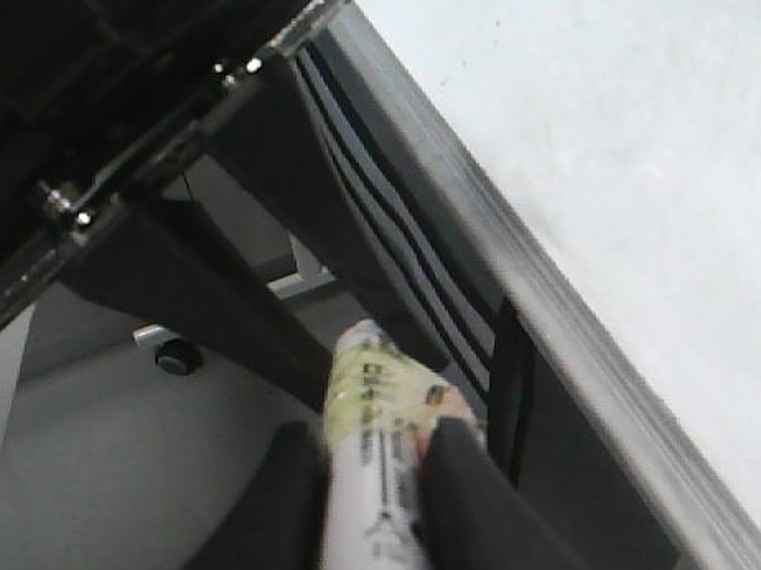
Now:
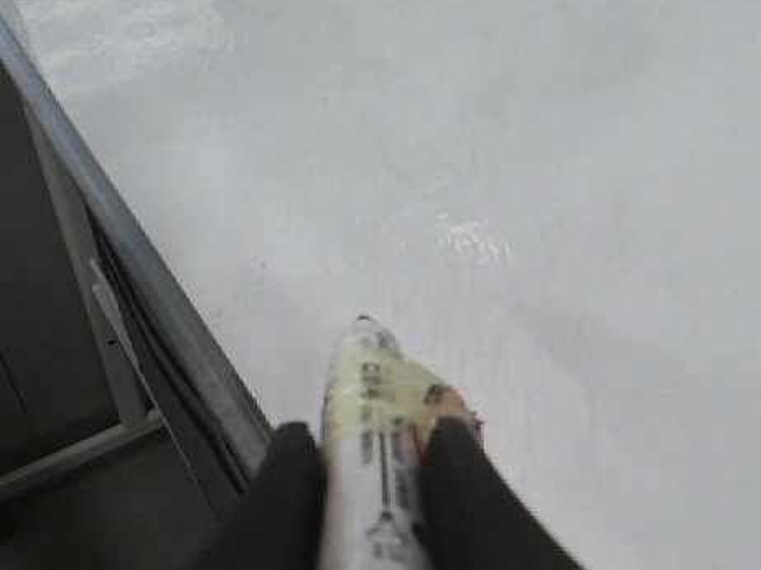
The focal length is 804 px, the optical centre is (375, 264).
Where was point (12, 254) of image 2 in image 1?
hidden
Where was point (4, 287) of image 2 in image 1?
hidden
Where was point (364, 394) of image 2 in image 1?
moved
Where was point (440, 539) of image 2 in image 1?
on the gripper
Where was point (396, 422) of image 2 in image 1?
moved
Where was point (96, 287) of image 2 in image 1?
hidden
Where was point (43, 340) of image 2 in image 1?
[230, 183]
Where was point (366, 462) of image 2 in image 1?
moved
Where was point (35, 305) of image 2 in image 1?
hidden
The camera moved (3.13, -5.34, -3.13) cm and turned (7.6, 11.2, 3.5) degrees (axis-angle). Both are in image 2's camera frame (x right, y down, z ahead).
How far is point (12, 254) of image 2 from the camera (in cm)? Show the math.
In image 1: hidden, so can't triangulate
Estimated depth ≈ 104.1 cm
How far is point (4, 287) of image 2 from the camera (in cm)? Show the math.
In image 1: hidden, so can't triangulate
Estimated depth ≈ 107.3 cm
